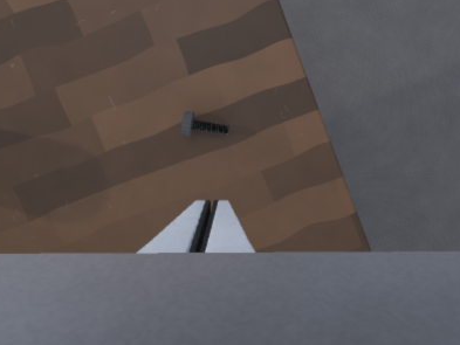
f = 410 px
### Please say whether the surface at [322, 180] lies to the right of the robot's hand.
yes

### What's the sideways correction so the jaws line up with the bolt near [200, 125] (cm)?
left: 4.2 cm

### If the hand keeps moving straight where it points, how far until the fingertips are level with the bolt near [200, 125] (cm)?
27.9 cm

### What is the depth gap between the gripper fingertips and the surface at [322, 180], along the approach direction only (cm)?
29.3 cm

